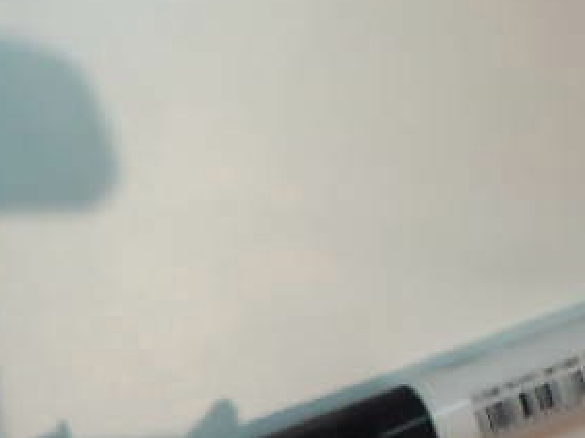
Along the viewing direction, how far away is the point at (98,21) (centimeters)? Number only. 14.8
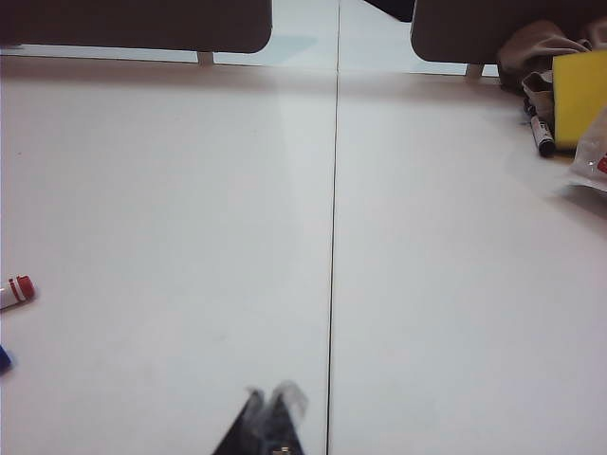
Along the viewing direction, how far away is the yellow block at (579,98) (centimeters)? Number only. 44.3
